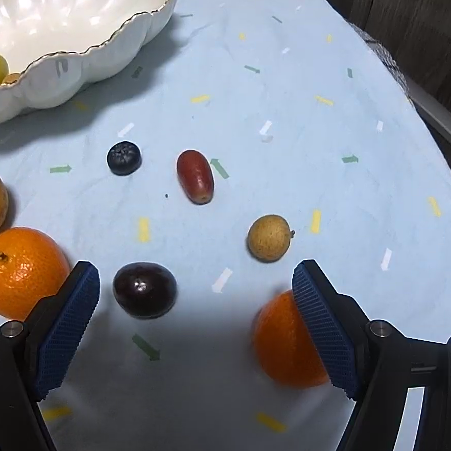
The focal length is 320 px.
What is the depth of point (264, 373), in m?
0.122
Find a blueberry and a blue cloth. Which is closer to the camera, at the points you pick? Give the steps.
Blueberry: pixel (124, 158), depth ≈ 18.5 cm
Blue cloth: pixel (292, 83), depth ≈ 24.3 cm
Compare the depths: 18.5 < 24.3
Answer: blueberry
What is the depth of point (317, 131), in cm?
21.1
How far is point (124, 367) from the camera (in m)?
0.123
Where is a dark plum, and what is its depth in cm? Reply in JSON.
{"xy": [144, 289], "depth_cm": 12.7}
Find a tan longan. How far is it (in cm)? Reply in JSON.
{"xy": [269, 238], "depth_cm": 14.7}
